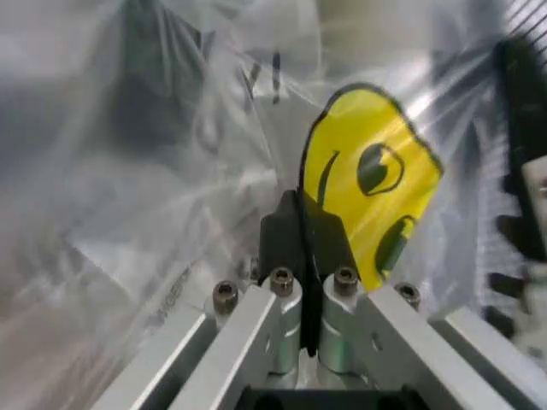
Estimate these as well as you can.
camera depth of the spot at pixel column 302, row 217 (cm): 12.3
the spot at pixel column 299, row 213 camera range (cm): 12.7
line length the spot at pixel column 302, row 217 to the spot at pixel column 299, row 213 (cm): 0.4
